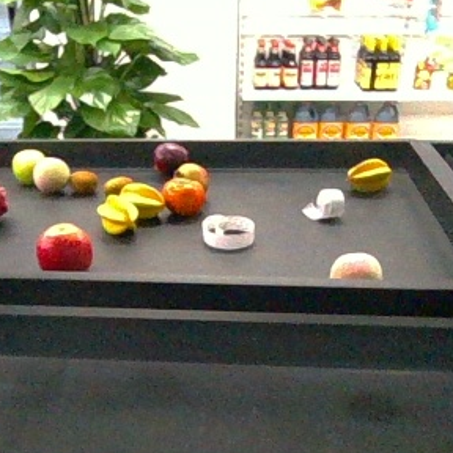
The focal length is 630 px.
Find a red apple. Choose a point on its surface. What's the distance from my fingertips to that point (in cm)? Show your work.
Where the fingertips would meet: at (240, 445), depth ≈ 10.0 cm
Red apple: at (62, 246), depth ≈ 105.1 cm
Ahead = object depth − fingertip depth = 105.1 − 10.0 = 95.1 cm
Right of the fingertips ≈ -22.4 cm
Down from the fingertips ≈ -12.1 cm
Straight-line distance = √(ahead² + right² + down²) = √(95.1² + (-22.4)² + (-12.1)²) = 98.4 cm
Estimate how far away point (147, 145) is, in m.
1.559
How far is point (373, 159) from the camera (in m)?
1.398
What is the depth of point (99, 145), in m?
1.573
